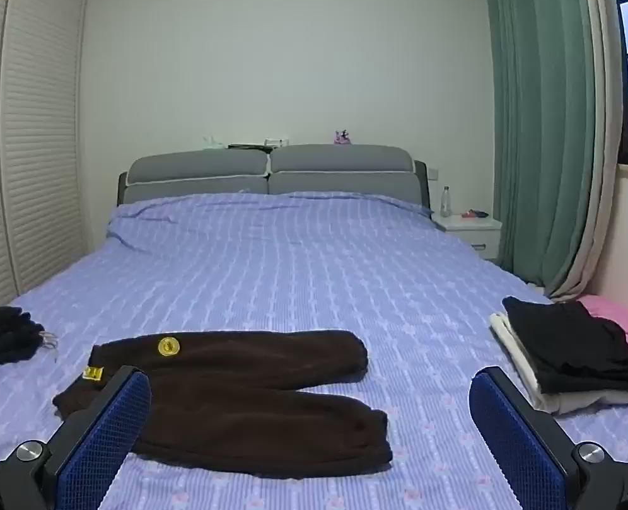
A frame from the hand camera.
> Give me the depth of the spot at pixel (134,23). [feet] Number only.
7.2
> Would you say the spot at pixel (119,273) or the spot at pixel (256,140) is farther from the camera?
spot at pixel (256,140)
> Which is nearer to us in this shot, the spot at pixel (192,266) or the spot at pixel (430,115)?
spot at pixel (192,266)
> the spot at pixel (234,366) or the spot at pixel (342,79) nearer to camera
spot at pixel (234,366)
> Not the pixel distance, the real one: how far is the spot at pixel (119,273) from the spot at pixel (234,366) (feet)? Number only.
2.6
